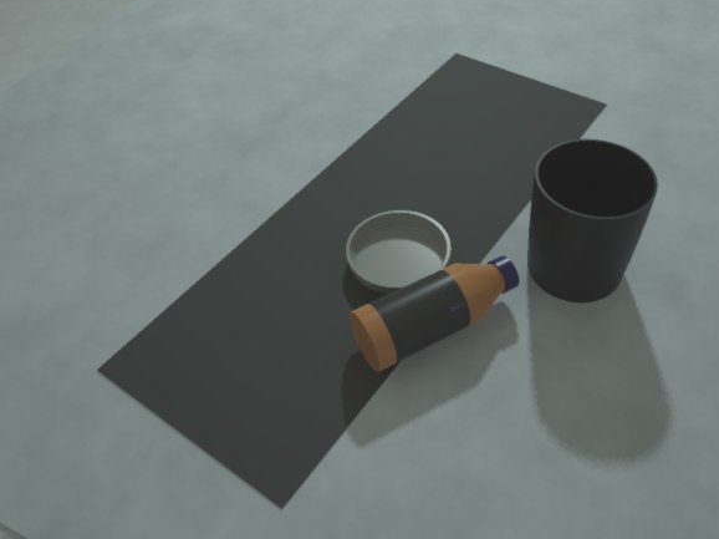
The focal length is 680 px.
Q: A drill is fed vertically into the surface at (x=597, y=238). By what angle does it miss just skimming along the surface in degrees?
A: 1
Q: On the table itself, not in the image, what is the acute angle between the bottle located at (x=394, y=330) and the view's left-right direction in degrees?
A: 28
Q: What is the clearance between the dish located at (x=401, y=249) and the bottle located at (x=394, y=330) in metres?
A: 0.006
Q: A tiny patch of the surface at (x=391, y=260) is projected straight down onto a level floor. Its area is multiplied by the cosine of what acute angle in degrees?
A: 0
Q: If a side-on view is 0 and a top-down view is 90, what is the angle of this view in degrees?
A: 49
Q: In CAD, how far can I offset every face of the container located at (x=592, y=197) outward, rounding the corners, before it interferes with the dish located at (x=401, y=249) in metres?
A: 0.069
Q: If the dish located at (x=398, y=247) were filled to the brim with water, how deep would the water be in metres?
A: 0.017
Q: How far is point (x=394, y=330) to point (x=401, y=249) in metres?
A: 0.131
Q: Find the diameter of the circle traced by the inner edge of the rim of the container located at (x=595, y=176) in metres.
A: 0.091
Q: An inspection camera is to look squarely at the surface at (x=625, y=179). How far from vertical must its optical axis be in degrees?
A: 88
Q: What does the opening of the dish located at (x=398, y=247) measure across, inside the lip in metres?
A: 0.089
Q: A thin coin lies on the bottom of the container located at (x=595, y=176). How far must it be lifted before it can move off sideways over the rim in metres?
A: 0.104
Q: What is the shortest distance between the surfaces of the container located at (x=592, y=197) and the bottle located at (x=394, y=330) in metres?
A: 0.025
